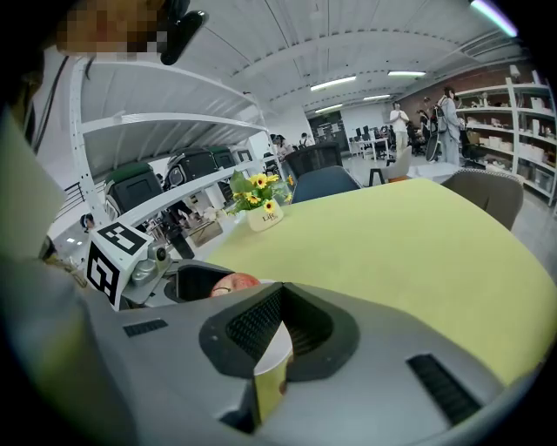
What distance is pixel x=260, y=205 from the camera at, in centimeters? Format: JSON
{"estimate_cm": 40.6}
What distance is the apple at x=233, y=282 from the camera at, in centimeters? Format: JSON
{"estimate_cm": 15.4}
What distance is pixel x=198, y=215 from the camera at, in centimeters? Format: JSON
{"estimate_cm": 363.3}
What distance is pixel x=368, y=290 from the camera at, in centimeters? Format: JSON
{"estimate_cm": 15.9}
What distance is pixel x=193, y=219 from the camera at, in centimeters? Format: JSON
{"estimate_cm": 338.4}
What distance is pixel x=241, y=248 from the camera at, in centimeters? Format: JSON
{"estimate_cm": 37.8}
